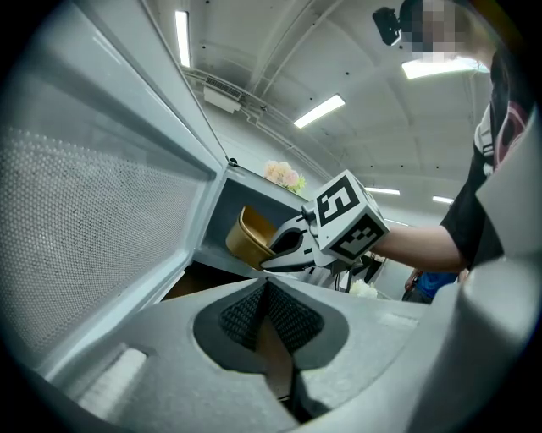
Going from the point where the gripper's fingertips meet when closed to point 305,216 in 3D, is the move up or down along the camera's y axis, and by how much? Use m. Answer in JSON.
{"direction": "up", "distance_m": 0.052}

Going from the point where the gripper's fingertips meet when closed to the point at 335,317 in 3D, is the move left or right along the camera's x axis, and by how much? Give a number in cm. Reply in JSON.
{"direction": "right", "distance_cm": 2.6}

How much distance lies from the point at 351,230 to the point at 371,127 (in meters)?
3.87

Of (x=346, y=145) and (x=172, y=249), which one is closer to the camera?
(x=172, y=249)

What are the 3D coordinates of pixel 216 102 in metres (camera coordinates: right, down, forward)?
(-1.366, -2.884, 2.491)

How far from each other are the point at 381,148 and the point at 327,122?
1700 millimetres

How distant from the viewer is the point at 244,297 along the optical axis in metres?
0.08

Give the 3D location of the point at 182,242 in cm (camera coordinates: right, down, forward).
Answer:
(-15.3, 4.7, 19.6)

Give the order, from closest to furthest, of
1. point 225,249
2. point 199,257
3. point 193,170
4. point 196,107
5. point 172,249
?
1. point 196,107
2. point 193,170
3. point 172,249
4. point 199,257
5. point 225,249

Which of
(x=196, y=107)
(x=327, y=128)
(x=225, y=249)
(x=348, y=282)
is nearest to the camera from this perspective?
(x=196, y=107)

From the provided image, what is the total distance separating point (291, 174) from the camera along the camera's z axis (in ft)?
1.13

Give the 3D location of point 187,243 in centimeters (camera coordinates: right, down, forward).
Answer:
(-15.2, 5.3, 21.0)

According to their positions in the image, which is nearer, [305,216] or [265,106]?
[305,216]

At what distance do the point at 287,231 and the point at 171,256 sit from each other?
200mm

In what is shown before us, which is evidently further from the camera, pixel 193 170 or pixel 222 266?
pixel 222 266

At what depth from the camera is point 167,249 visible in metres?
0.15

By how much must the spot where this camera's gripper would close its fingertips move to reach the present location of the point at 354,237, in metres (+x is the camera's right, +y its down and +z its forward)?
(0.079, -0.031, 0.006)

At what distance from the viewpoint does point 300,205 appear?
1.000 ft

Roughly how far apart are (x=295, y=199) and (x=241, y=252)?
17.2cm

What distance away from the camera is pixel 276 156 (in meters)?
3.57

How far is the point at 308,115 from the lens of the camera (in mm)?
2014

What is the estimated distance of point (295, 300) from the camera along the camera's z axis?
0.07m

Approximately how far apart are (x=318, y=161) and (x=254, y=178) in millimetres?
4023

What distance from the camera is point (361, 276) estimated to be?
3.44 meters

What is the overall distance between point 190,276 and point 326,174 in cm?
442.8

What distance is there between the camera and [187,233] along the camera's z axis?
0.20 metres

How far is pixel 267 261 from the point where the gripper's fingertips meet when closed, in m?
0.10
